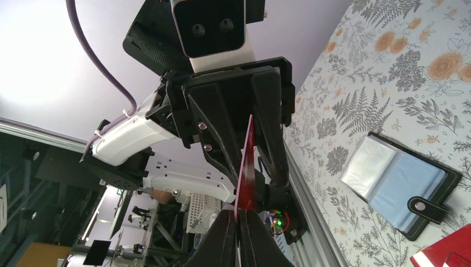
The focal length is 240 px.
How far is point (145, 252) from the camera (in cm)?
325.4
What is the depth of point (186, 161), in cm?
86.8
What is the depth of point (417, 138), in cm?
34.5
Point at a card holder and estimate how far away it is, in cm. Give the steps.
Position in the image: (385, 197)
Opposite edges: (348, 162), (446, 212)
Size in pixels = √((446 - 348)² + (212 - 162)²) = 110 px
Physical size ≈ 15.3 cm
Depth = focal length · physical size / size in pixels = 240 · 15.3 / 110 = 33.4 cm
